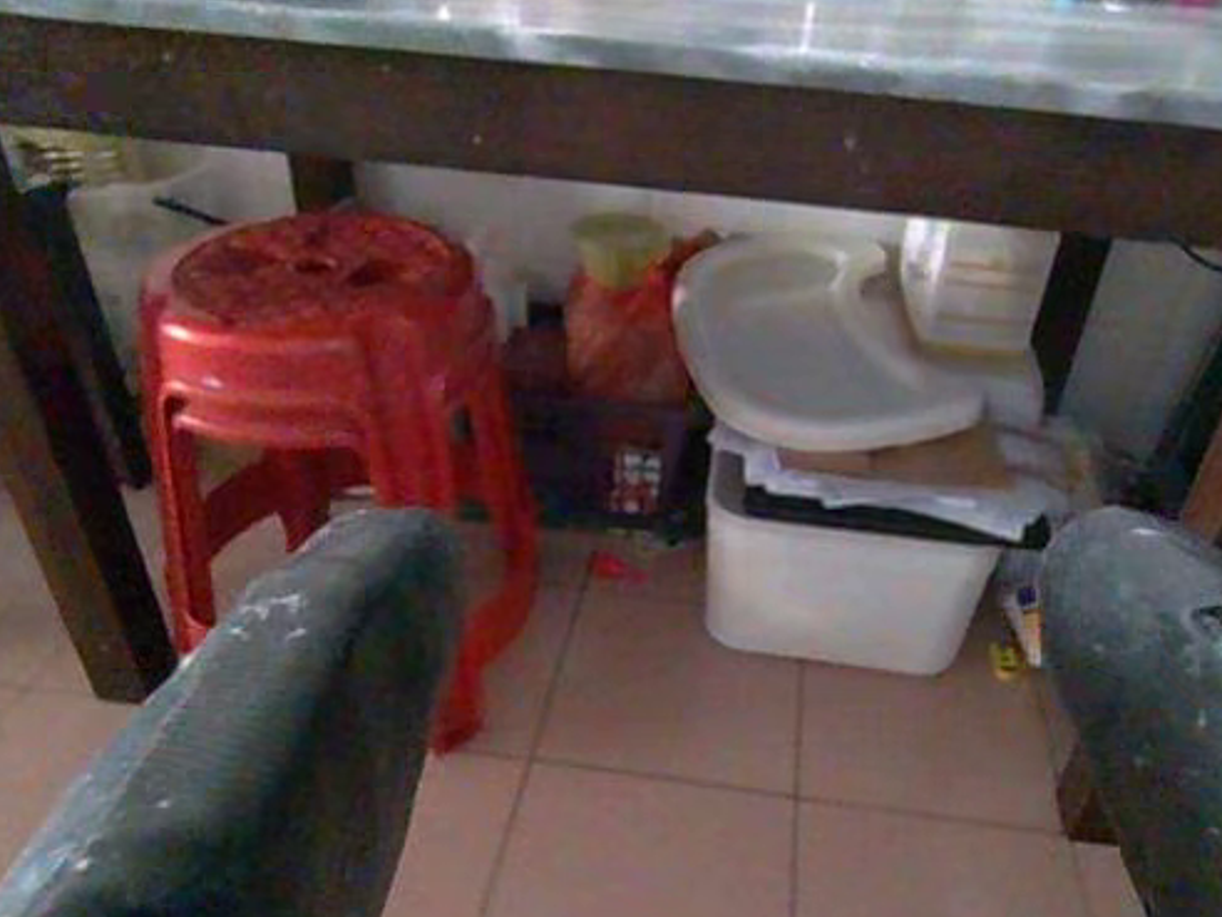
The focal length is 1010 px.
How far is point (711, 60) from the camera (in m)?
0.570
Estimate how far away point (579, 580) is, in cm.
124.7
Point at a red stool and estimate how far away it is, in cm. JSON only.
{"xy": [326, 341], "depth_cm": 79.9}
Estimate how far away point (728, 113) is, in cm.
61.2
